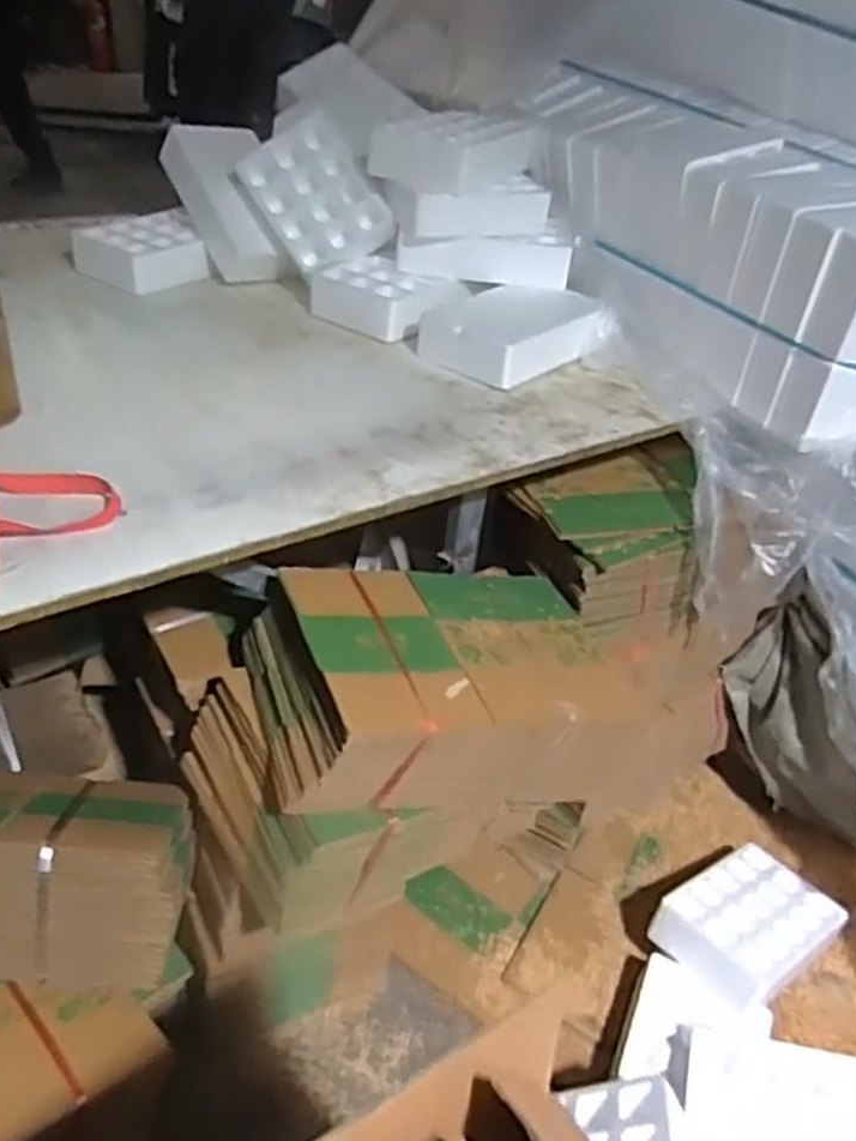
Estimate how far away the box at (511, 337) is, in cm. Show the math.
Edge pixels: (423, 361), (597, 303)
Physical size ≈ 30.1 cm
Size in the image = sqrt((597 - 423)^2 + (361 - 303)^2) = 183 px
Focal length ≈ 900 px
Depth = focal length * physical size / size in the image = 900 * 30.1 / 183 = 148.0 cm
